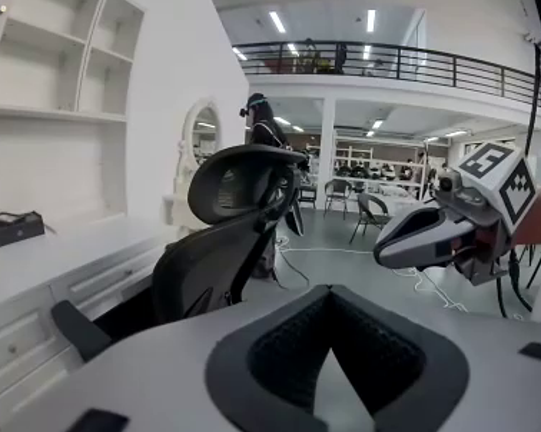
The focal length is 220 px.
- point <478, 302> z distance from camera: 124 cm
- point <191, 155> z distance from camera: 187 cm
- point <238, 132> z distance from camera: 267 cm
